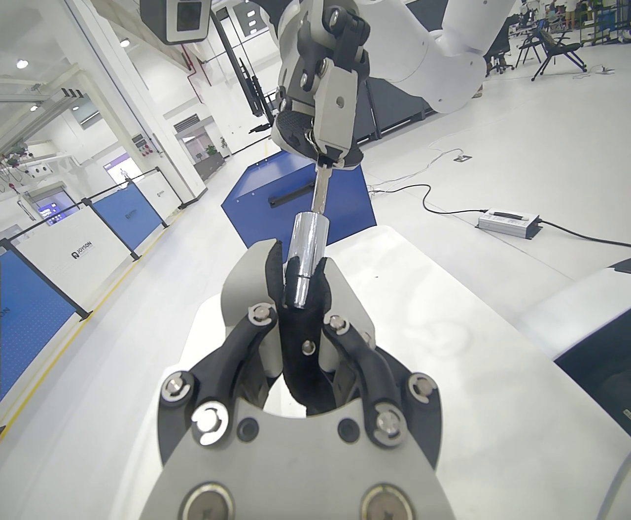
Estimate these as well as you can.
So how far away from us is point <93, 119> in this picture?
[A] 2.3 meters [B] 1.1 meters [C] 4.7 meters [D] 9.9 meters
C
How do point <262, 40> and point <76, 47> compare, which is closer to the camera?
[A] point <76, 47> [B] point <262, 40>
A
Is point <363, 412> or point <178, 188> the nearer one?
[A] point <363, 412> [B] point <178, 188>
A
